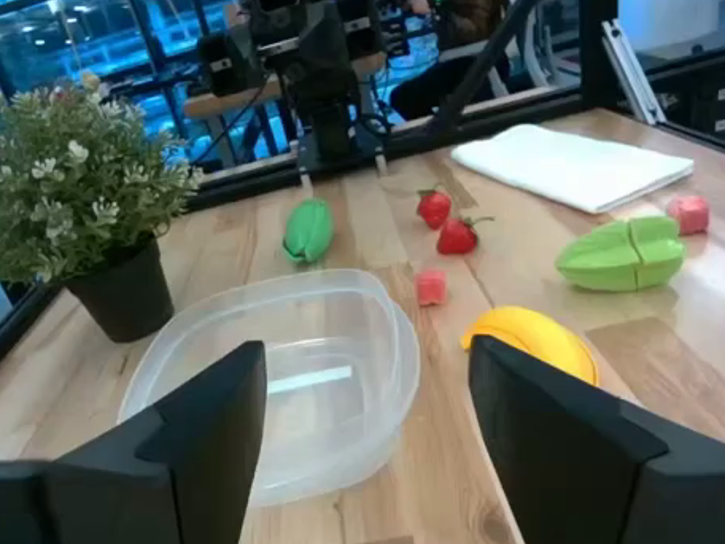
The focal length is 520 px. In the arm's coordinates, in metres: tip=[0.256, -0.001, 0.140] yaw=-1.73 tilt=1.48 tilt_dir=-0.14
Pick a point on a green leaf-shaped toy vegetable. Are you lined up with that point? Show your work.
Green leaf-shaped toy vegetable: at (309, 223)
Where the gripper would land if it went straight down: below the image
Error right in the image ≈ -0.046 m
Error up in the image ≈ 0.391 m
Image right, in the arm's axes = (cos(yaw), sin(yaw)) = (cos(-1.73), sin(-1.73)) = (-0.159, -0.987)
Image up, in the arm's axes = (-sin(yaw), cos(yaw)) = (0.987, -0.159)
Move = error right × image right + error up × image up = -0.046 × (-0.159, -0.987) + 0.391 × (0.987, -0.159) = (0.393, -0.017) m
Target = tip + move = (0.256, -0.001) + (0.393, -0.017) = (0.649, -0.018) m
Distance to move = √(0.393² + (-0.017)²) = 0.393 m
Lined up (within 0.02 m)? 0.393 ≥ 0.02, so no
